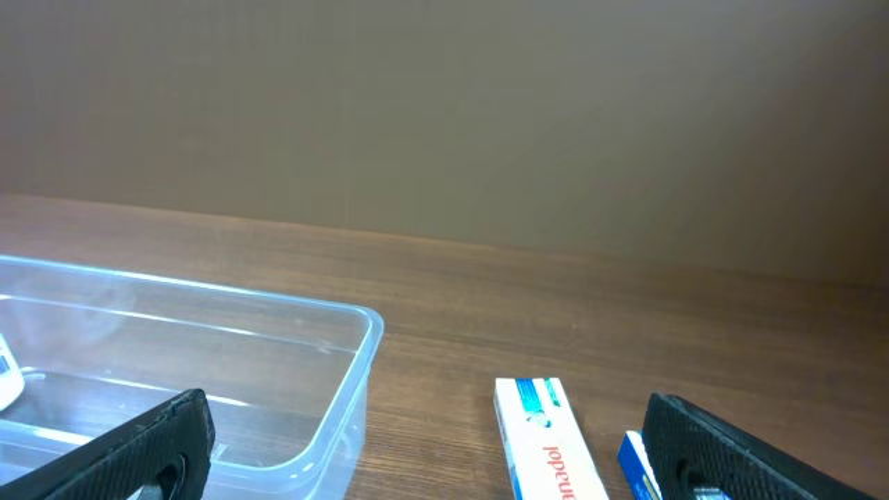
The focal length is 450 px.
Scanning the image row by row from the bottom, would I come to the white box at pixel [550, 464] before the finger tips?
Yes

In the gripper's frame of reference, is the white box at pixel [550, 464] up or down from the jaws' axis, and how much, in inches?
6.8 inches down

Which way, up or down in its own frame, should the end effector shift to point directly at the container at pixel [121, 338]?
Down

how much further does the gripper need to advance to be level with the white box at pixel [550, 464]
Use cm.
13.1 centimetres

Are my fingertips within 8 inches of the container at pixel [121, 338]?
No

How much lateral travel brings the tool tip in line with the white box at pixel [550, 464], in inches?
2.7 inches to the right

